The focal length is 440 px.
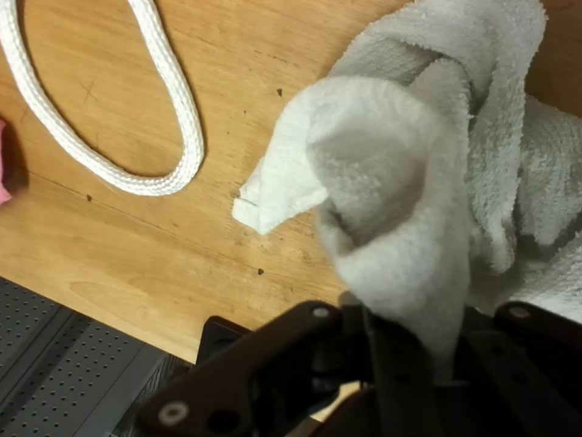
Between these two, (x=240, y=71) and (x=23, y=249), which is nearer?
(x=240, y=71)

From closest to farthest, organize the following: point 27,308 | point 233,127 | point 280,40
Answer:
point 280,40
point 233,127
point 27,308

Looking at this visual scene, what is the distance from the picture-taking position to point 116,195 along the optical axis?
35.6 cm

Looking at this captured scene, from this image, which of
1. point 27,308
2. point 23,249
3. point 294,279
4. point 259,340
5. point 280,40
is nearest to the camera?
point 259,340

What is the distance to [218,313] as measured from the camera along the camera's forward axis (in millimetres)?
390

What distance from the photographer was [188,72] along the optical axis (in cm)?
28.2

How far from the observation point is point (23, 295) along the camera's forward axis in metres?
1.113

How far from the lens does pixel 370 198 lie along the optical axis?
0.447ft

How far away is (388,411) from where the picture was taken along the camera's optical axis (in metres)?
0.076

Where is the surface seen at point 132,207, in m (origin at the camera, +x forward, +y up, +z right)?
(0.358, 0.008, -0.125)

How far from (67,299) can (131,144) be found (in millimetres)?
213

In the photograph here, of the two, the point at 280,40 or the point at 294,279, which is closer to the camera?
the point at 280,40

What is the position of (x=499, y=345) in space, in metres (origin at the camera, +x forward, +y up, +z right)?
(0.097, -0.028, 0.047)

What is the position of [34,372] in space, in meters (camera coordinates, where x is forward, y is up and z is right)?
(0.966, -0.327, -0.543)

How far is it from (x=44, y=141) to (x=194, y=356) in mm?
231

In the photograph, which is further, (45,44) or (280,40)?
(45,44)

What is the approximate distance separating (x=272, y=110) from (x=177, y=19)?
0.076m

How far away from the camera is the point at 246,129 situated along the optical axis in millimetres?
289

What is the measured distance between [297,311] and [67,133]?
27.9 cm

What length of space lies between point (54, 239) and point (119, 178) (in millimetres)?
125

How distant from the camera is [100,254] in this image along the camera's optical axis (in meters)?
0.400

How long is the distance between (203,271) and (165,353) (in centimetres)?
85.3

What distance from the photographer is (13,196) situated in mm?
397
